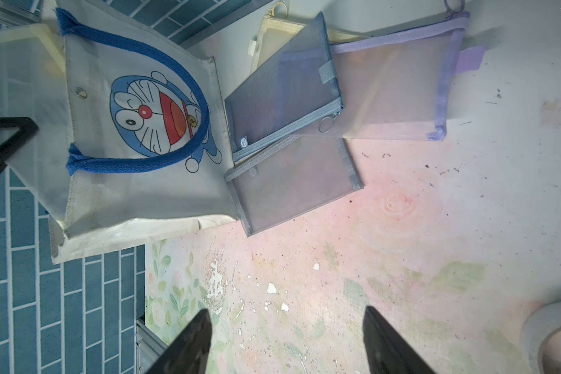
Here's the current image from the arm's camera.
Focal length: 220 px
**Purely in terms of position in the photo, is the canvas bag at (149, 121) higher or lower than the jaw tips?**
higher

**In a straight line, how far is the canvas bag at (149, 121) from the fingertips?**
312mm

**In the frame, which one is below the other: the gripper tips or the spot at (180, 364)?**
the spot at (180, 364)

